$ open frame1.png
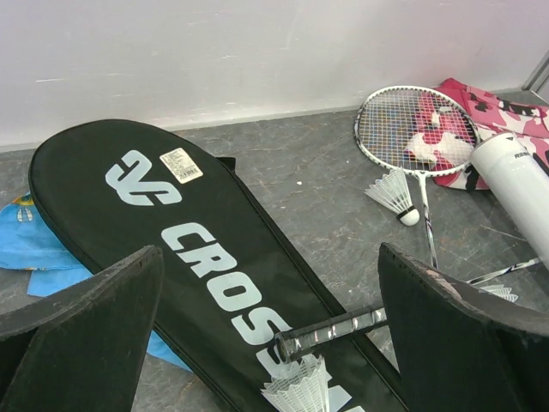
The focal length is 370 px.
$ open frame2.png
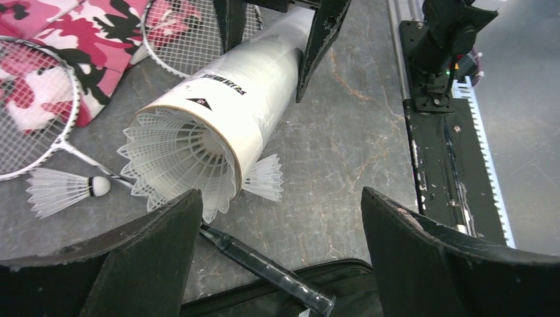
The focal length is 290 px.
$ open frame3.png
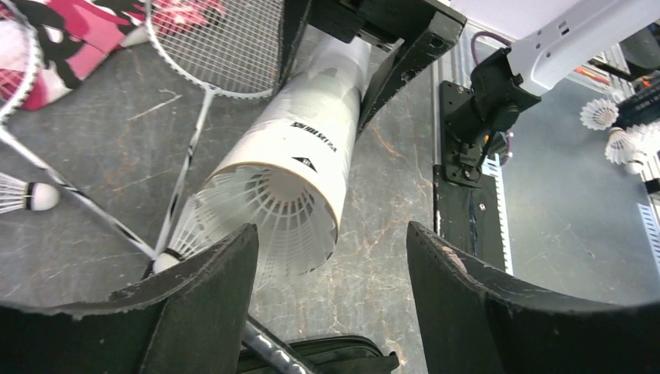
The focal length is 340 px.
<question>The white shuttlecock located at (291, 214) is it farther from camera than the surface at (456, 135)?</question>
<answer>Nope.</answer>
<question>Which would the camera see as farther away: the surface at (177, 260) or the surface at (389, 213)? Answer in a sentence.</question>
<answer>The surface at (389, 213) is more distant.</answer>
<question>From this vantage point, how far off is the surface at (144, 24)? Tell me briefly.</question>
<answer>Close to 41.0 cm.</answer>
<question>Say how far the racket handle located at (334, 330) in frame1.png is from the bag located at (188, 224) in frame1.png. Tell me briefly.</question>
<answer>Looks like 20.5 cm.</answer>
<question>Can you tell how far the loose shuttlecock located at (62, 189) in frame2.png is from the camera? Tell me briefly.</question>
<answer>Roughly 34.8 cm from the viewpoint.</answer>
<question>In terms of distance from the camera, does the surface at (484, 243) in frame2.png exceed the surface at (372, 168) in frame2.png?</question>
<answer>Nope.</answer>
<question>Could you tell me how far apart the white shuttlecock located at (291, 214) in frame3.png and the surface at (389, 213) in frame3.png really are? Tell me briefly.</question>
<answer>approx 28.9 cm</answer>
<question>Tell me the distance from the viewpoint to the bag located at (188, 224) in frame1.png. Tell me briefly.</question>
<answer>44.0 cm, roughly.</answer>
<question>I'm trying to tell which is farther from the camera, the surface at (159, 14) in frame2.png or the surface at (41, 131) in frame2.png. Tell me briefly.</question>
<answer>Probably the surface at (159, 14) in frame2.png.</answer>
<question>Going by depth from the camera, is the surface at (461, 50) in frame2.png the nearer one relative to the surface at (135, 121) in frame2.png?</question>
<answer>Nope.</answer>
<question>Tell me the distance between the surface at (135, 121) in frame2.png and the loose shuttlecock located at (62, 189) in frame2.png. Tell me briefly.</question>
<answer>Around 29.1 cm.</answer>
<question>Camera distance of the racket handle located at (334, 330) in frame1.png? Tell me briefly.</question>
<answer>Looks like 36.7 cm.</answer>
